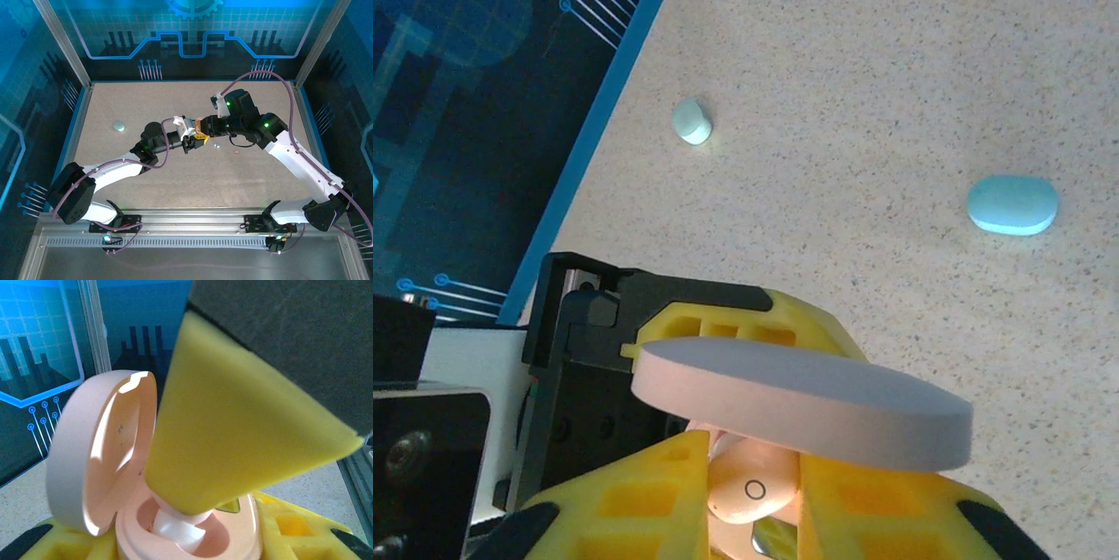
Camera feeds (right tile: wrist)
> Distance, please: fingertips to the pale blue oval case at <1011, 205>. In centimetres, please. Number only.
31.5
